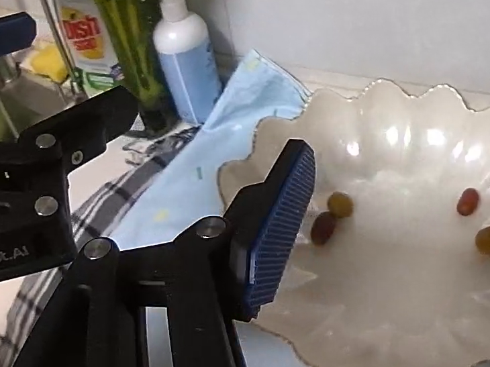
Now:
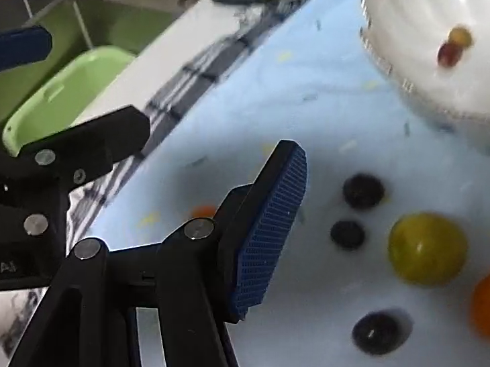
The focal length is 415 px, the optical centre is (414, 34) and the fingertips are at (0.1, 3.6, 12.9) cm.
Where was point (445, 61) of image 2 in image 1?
[319, 238]
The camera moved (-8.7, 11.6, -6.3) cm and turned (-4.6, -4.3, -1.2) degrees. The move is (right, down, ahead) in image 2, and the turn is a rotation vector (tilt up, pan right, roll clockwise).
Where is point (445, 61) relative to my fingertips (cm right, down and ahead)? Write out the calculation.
In image 1: (319, 238)
Lens distortion: too large to triangulate
Depth by eye ~ 38.5 cm
Right of the camera = (x - centre x) * depth / focal length = (445 - 414) * 38.5 / 415 = 2.9 cm
Down from the camera = (y - centre y) * depth / focal length = (61 - 34) * 38.5 / 415 = 2.5 cm
Offset = (right, down, depth) - fingertips = (2.9, 2.5, 38.5) - (0.1, 3.6, 12.9) = (2.8, -1.1, 25.6) cm
Between the fingers? no
